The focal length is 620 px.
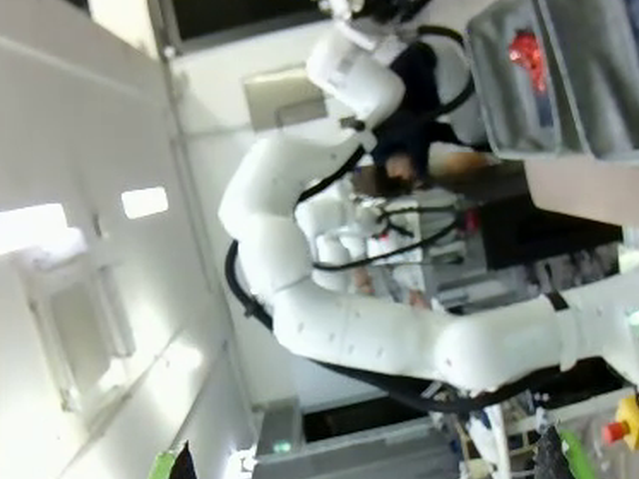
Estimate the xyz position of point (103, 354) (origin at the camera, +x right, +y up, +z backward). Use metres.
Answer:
(-1.236, -0.645, -3.409)

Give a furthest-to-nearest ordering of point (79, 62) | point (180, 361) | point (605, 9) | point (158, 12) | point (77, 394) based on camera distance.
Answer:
point (158, 12) → point (180, 361) → point (79, 62) → point (77, 394) → point (605, 9)

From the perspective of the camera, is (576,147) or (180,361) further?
(180,361)

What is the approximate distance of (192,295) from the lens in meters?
5.653

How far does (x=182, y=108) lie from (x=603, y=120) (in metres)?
6.481

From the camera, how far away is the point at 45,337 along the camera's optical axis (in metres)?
2.796

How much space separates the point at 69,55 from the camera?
3990 mm

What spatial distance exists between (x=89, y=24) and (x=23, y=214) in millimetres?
2256

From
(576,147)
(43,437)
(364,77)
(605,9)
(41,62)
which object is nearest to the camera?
(605,9)

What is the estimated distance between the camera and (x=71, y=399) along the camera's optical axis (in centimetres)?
285.7

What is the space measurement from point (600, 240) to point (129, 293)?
3027 millimetres

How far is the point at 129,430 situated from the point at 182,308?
1865 millimetres

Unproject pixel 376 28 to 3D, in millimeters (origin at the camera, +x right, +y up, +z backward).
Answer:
(96, 368, -1050)

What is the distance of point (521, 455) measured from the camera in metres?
2.157

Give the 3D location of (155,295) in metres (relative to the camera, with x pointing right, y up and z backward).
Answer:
(-1.237, -0.407, -4.613)

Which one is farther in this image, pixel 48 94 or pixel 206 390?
pixel 206 390

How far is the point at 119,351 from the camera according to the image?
143.59 inches

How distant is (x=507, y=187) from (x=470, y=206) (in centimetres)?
16.7

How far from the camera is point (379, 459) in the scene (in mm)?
5256

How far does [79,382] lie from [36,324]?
42.9 cm

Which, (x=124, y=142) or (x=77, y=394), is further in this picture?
(x=124, y=142)

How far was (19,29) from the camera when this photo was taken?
10.637 feet

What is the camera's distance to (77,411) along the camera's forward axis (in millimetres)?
2877
